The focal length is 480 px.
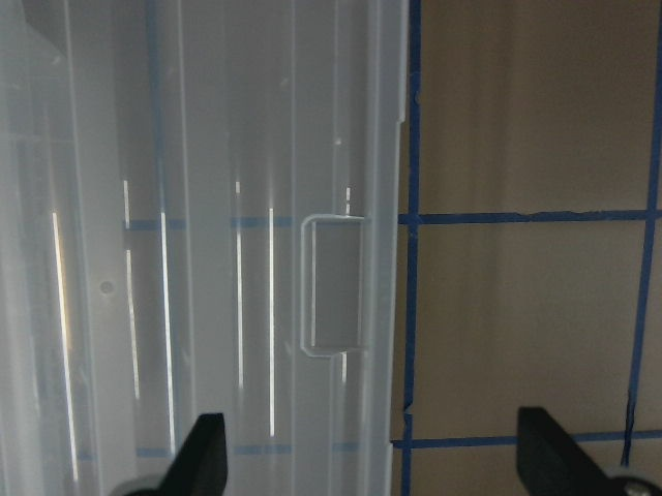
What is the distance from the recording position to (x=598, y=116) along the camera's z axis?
0.446 meters

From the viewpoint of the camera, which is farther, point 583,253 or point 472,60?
point 583,253

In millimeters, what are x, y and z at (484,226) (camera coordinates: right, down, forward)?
(145, -20, 462)

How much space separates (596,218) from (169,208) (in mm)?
407

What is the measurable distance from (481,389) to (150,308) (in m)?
0.341

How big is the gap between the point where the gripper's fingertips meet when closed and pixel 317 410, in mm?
350

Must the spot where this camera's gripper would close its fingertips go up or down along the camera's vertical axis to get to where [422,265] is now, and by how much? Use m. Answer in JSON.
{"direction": "up", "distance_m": 0.041}

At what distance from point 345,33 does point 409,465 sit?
0.433m

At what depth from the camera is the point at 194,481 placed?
0.373 ft

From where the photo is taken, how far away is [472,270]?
47.0 cm

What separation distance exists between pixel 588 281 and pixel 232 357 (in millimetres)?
360

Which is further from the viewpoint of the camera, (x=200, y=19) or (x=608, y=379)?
(x=608, y=379)

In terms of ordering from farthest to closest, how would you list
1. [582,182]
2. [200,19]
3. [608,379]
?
1. [608,379]
2. [582,182]
3. [200,19]

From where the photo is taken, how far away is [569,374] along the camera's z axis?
19.41 inches

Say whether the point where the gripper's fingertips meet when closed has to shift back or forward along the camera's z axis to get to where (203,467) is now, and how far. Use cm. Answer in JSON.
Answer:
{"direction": "back", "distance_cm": 3.9}

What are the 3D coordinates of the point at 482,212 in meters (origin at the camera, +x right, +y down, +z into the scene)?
(0.143, -0.034, 0.460)

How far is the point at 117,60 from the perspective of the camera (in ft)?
1.394

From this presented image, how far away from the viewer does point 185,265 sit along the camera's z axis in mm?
460

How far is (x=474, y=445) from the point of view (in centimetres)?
50.5

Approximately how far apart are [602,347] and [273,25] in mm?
447

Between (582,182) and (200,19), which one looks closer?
(200,19)

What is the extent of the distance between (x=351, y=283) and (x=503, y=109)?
0.707ft

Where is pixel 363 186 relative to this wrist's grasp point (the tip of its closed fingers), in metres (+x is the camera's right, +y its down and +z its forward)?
(0.017, -0.116, 0.292)

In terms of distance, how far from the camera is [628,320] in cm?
48.4

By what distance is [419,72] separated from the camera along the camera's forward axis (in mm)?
435

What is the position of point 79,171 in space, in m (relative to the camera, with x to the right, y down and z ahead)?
(-0.233, -0.071, 0.441)

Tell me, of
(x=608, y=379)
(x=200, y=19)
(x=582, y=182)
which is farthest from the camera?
(x=608, y=379)
